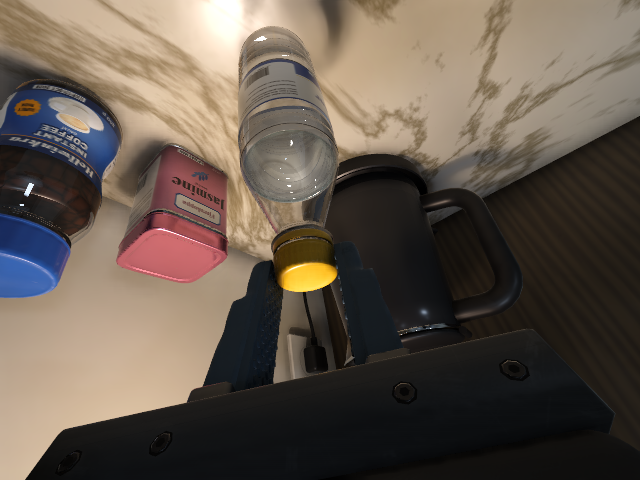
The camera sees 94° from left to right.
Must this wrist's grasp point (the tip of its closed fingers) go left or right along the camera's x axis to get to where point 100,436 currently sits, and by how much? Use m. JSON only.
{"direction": "left", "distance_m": 0.042}

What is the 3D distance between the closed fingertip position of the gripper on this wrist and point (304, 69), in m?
0.145

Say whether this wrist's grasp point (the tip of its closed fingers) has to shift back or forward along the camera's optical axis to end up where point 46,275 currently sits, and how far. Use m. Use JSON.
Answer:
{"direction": "forward", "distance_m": 0.038}

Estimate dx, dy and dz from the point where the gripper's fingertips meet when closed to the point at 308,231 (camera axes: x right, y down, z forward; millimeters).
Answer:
(1, -18, -12)

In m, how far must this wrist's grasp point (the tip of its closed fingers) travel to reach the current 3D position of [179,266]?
0.200

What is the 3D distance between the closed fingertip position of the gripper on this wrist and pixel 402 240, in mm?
192

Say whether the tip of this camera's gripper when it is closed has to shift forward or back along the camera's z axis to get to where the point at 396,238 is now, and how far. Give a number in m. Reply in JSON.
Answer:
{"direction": "forward", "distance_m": 0.167}

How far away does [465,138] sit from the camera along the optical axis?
372 mm

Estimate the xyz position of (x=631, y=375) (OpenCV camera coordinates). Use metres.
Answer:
(0.331, 0.144, 0.315)

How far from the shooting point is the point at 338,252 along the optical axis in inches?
5.47

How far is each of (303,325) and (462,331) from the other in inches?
11.93

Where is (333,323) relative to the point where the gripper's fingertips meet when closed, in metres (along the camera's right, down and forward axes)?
(0.033, 0.150, 0.430)

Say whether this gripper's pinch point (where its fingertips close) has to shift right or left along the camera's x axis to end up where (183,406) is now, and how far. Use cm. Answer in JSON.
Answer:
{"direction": "left", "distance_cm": 2.5}

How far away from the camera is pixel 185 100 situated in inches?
10.98

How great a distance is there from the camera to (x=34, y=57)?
23.3 cm

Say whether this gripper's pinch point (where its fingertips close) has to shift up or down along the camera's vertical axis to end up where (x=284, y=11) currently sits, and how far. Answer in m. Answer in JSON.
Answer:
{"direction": "up", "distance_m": 0.195}

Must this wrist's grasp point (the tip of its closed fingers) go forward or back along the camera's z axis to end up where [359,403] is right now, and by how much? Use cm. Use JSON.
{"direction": "back", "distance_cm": 9.6}

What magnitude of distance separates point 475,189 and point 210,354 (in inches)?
17.57

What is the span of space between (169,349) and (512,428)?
1.181ft

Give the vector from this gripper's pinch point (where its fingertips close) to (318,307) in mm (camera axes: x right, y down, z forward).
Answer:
(3, 121, 440)
